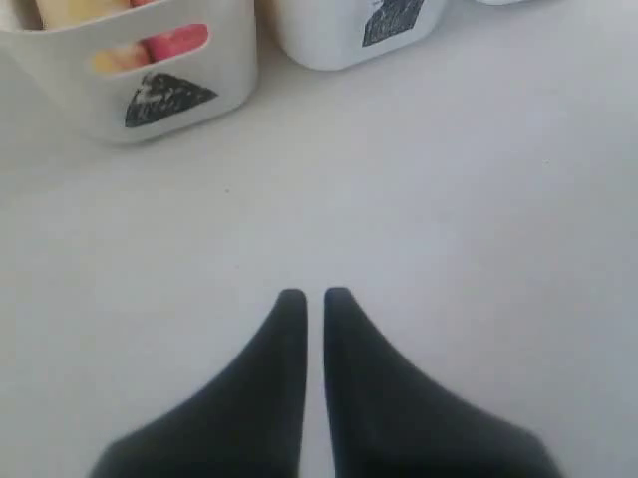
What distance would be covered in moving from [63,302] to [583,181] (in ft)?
1.38

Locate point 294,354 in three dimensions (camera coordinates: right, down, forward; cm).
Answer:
(-0.4, 2.5, 8.8)

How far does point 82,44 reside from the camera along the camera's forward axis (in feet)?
0.97

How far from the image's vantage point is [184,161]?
0.42m

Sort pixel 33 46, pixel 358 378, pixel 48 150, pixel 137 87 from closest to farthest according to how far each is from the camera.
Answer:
pixel 358 378
pixel 33 46
pixel 137 87
pixel 48 150

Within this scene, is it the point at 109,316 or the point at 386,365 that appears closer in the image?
the point at 386,365

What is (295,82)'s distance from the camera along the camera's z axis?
45.4cm

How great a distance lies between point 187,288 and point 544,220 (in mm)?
284

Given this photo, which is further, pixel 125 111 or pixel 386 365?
pixel 125 111

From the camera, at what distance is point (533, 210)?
0.40m

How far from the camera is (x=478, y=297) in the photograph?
368mm

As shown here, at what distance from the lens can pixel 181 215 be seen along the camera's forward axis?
1.296 ft

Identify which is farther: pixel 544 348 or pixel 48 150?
pixel 48 150

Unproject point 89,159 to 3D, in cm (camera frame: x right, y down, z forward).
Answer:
(-19.2, -4.8, 41.7)

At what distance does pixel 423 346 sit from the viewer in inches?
13.88

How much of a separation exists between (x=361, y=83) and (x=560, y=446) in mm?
325

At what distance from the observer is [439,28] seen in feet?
1.58

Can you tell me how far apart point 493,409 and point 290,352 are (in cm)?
29.8

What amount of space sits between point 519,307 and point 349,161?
0.575 ft

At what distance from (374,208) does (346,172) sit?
0.132 ft

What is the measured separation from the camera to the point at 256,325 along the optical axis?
358 mm

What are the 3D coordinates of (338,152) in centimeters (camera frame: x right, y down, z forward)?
(1.8, -5.5, 42.1)

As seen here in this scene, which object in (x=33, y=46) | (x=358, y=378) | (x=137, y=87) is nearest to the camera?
(x=358, y=378)
